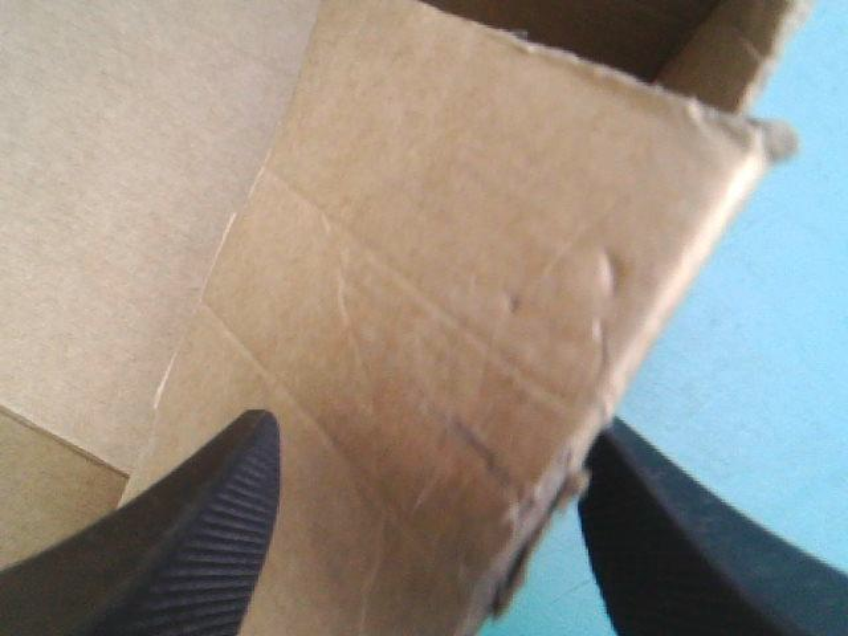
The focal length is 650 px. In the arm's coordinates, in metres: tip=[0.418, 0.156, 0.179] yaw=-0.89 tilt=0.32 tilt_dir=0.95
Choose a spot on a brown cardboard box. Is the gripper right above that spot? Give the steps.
Brown cardboard box: at (464, 265)
Going straight down, the gripper lands at: (429, 459)
Error right in the image ≈ 0.005 m
Error up in the image ≈ 0.037 m
Image right, in the arm's axes = (cos(yaw), sin(yaw)) = (cos(-0.89), sin(-0.89)) = (0.629, -0.777)
Image up, in the arm's axes = (-sin(yaw), cos(yaw)) = (0.777, 0.629)
Move = error right × image right + error up × image up = 0.005 × (0.629, -0.777) + 0.037 × (0.777, 0.629) = (0.032, 0.019) m
New position = tip + move = (0.418, 0.156) + (0.032, 0.019) = (0.450, 0.175) m
Length of the move = √(0.032² + 0.019²) = 0.037 m
Lined up (within 0.02 m)? 0.037 ≥ 0.02, so no
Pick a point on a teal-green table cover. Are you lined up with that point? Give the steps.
Teal-green table cover: at (782, 333)
Going straight down, the gripper lands at: (429, 459)
Error right in the image ≈ 0.104 m
Error up in the image ≈ 0.015 m
Image right, in the arm's axes = (cos(yaw), sin(yaw)) = (cos(-0.89), sin(-0.89)) = (0.629, -0.777)
Image up, in the arm's axes = (-sin(yaw), cos(yaw)) = (0.777, 0.629)
Move = error right × image right + error up × image up = 0.104 × (0.629, -0.777) + 0.015 × (0.777, 0.629) = (0.077, -0.071) m
New position = tip + move = (0.418, 0.156) + (0.077, -0.071) = (0.495, 0.085) m
Length of the move = √(0.077² + (-0.071)²) = 0.105 m
Lined up (within 0.02 m)? 0.105 ≥ 0.02, so no
